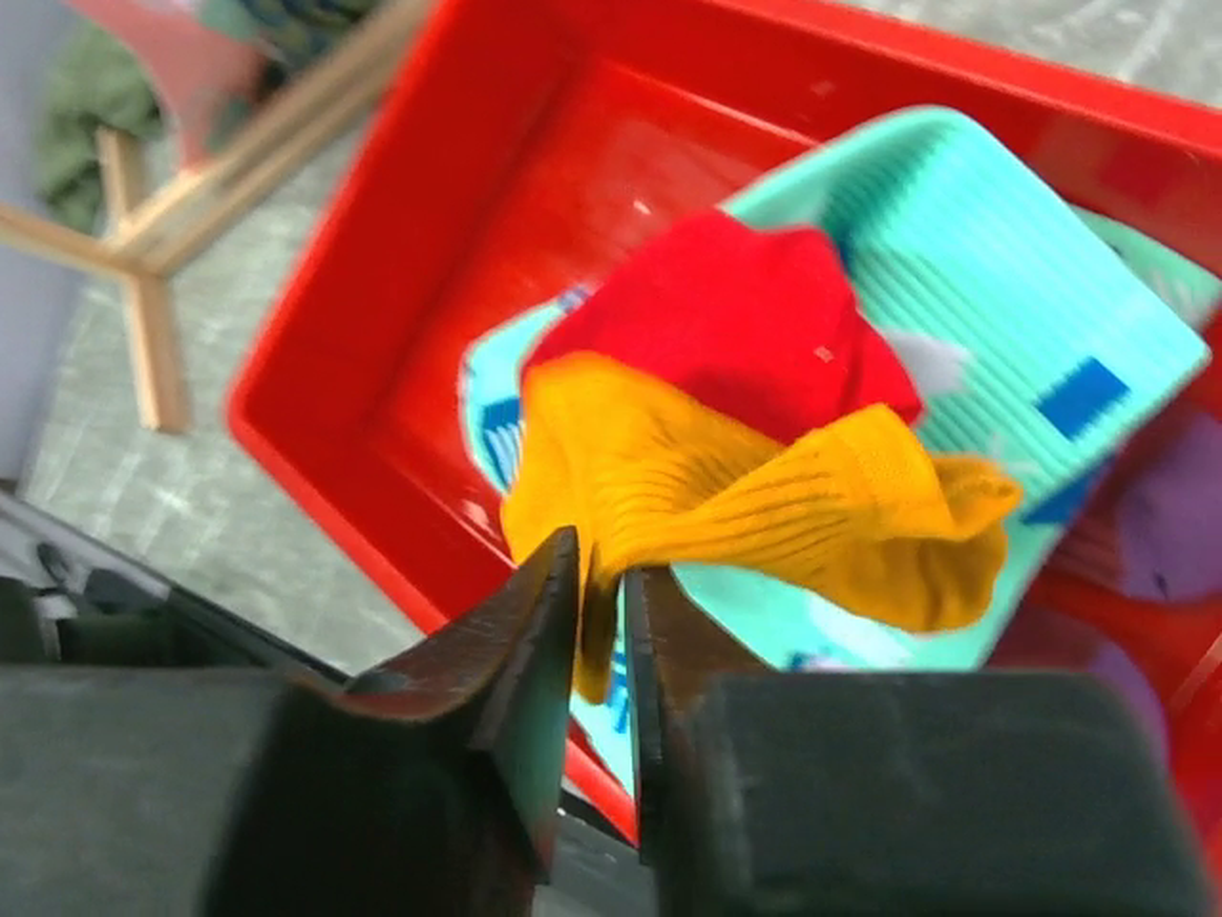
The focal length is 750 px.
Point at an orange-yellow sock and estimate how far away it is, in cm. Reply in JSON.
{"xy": [867, 520], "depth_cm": 13.8}
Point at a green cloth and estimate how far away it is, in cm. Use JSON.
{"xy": [100, 86], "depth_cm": 56.9}
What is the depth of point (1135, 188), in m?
0.25
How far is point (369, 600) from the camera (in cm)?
43.2
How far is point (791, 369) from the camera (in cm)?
18.2
